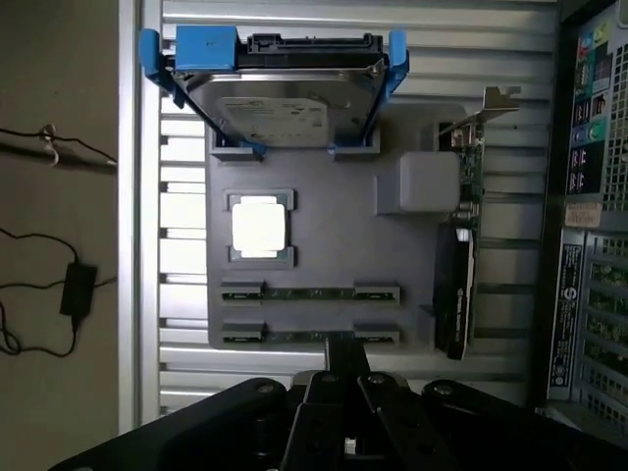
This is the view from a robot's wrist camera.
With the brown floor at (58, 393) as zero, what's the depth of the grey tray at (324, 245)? That's about -924 mm.
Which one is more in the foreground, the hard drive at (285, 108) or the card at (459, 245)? Pretty sure it's the hard drive.
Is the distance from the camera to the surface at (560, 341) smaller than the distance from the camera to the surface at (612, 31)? No
